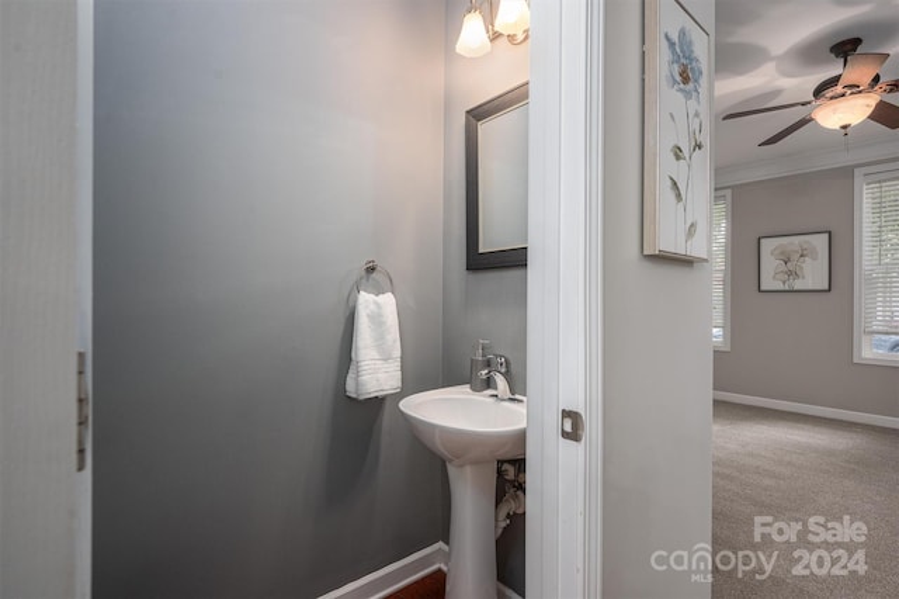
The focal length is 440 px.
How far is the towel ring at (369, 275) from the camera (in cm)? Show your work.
Edge pixels: (354, 284), (394, 284)
Actual span: about 15.5 cm
Apparent span = 394 - 354 = 40 px
Distance from the camera = focal length * actual span / apparent span = 440 * 15.5 / 40 = 170.5 cm
